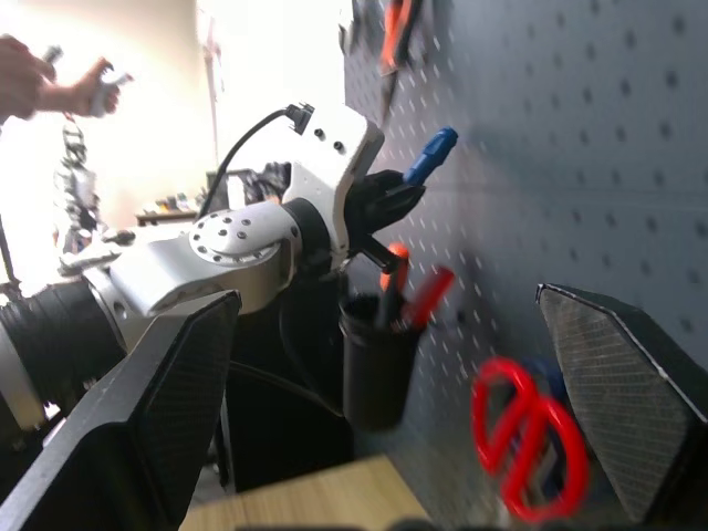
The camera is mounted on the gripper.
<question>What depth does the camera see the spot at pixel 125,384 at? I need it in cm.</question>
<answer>Seen from the camera, the spot at pixel 125,384 lies at a depth of 6.6cm.</answer>
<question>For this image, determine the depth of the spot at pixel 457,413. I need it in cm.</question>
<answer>The spot at pixel 457,413 is at a depth of 42.4cm.</answer>
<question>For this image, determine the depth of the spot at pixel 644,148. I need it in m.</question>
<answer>The spot at pixel 644,148 appears at a camera distance of 0.218m.</answer>
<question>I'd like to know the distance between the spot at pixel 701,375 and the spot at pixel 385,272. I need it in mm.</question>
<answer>The 3D distance between the spot at pixel 701,375 and the spot at pixel 385,272 comes to 271mm.</answer>
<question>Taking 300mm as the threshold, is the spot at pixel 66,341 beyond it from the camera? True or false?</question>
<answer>false</answer>
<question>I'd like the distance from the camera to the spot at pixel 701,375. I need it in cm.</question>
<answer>The spot at pixel 701,375 sits 6.5cm from the camera.</answer>
